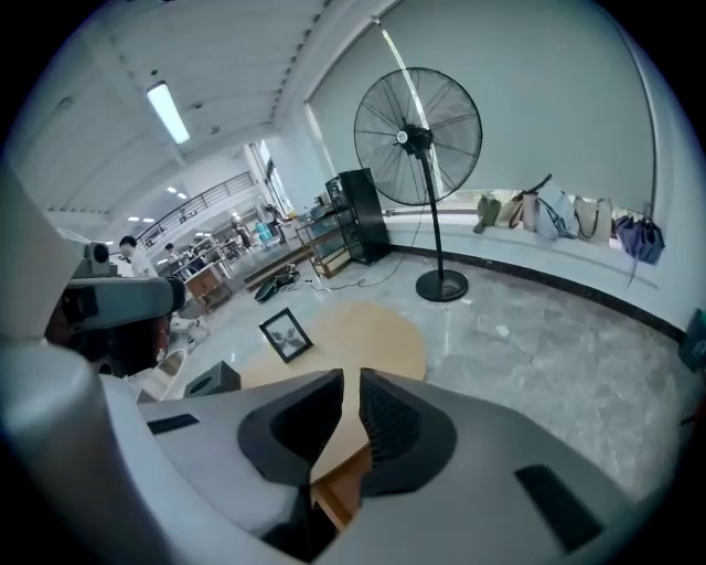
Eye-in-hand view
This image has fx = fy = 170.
**Question:** What's the depth of the standing fan near column 416, row 138 in this frame? Reply in plain English.
**Answer:** It's roughly 0.71 m from the lens.

**Question:** How far is point column 279, row 278 beyond point column 368, row 306 as seen from the camera? Reply in plain English.
**Answer:** 1.77 m more distance.

**Question:** Any idea how far the box near column 214, row 381 is from point column 380, row 252? Reply in plain English.
**Answer:** It comes to 1.99 m.

